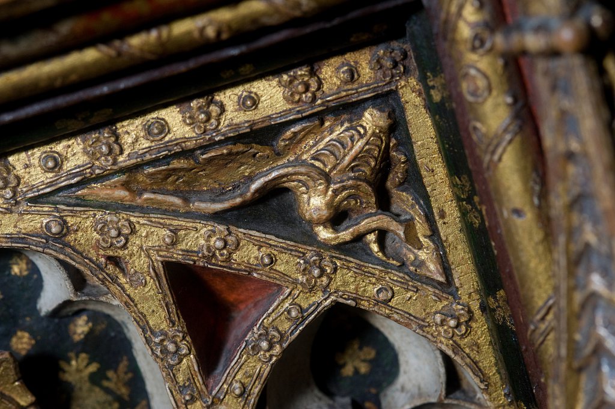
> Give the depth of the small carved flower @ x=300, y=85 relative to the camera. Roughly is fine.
30 centimetres
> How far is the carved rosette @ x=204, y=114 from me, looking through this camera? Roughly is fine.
31 centimetres
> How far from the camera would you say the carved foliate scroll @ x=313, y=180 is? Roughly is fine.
32 centimetres
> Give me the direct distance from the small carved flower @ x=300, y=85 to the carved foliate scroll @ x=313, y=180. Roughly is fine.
3 centimetres
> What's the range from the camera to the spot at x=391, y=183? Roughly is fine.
32 centimetres
